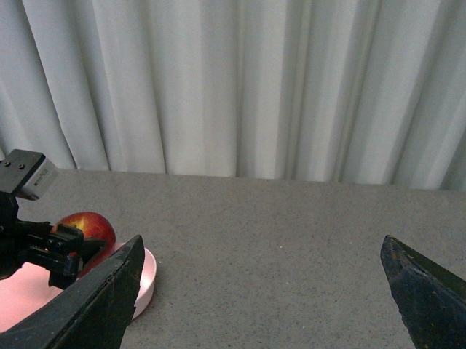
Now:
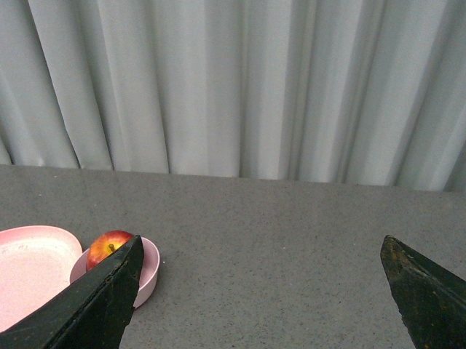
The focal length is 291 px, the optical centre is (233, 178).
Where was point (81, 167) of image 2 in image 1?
[78, 168]
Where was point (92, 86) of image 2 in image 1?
[87, 86]
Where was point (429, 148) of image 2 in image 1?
[425, 147]
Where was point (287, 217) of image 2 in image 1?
[283, 216]
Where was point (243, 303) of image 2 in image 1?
[239, 302]
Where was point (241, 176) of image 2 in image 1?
[238, 175]
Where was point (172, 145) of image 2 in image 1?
[168, 145]
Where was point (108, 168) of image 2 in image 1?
[105, 168]
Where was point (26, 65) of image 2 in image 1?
[21, 66]
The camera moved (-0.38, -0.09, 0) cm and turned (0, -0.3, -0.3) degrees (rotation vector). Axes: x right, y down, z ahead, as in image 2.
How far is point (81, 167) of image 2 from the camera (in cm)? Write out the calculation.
Same point in image 1: (78, 168)
Lens distortion: small
With the camera's turn undone = (78, 168) rotated by (0, 0.3, 0.3) degrees = (80, 167)
Shift in x = 80 - 81 = -1 px, too small to triangulate
Depth: about 73.5 cm
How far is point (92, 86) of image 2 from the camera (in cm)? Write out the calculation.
Same point in image 1: (87, 86)
Lens distortion: small
With the camera's turn undone = (87, 86) rotated by (0, 0.3, 0.3) degrees = (89, 85)
Shift in x = 89 - 92 = -3 px, too small to triangulate
Depth: about 63.0 cm
